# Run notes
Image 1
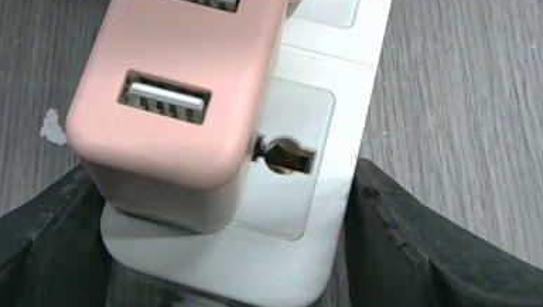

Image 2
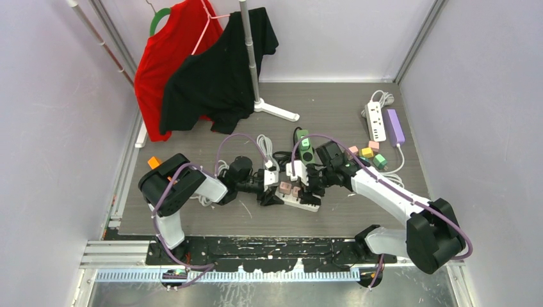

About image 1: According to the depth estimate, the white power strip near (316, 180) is 12.3 cm from the camera.
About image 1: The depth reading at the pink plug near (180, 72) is 8.4 cm.
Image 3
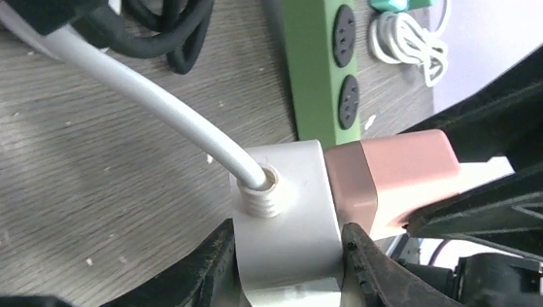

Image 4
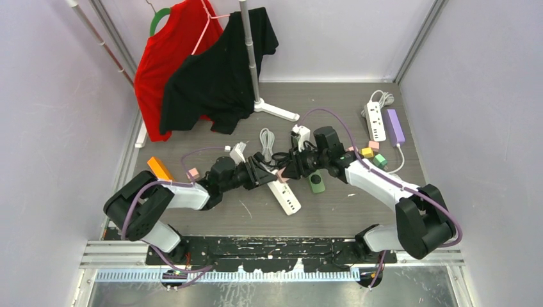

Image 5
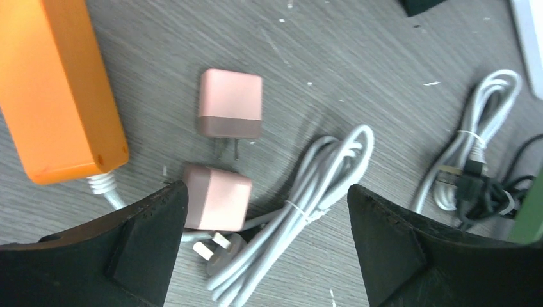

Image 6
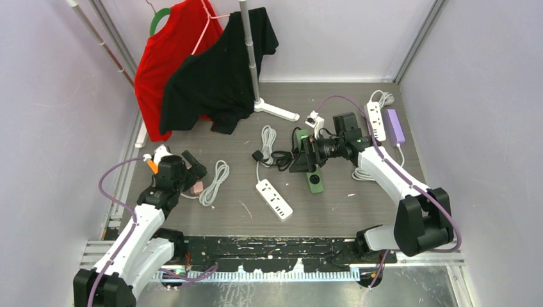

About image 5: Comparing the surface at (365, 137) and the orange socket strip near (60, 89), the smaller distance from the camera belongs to the orange socket strip near (60, 89).
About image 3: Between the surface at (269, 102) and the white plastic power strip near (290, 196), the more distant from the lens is the surface at (269, 102).
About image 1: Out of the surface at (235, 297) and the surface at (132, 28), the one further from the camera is the surface at (235, 297).
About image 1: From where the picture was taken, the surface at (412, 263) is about 8.9 cm away.
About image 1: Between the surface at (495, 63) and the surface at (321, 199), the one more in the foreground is the surface at (321, 199).
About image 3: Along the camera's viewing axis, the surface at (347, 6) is 25.2 cm out.
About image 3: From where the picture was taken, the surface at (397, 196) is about 13.8 cm away.
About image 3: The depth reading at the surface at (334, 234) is 12.0 cm.
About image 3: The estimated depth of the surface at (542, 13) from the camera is 56.7 cm.
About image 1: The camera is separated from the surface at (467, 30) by 17.7 cm.
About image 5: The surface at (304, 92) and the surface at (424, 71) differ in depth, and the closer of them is the surface at (304, 92).
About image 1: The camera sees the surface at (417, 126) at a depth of 16.8 cm.
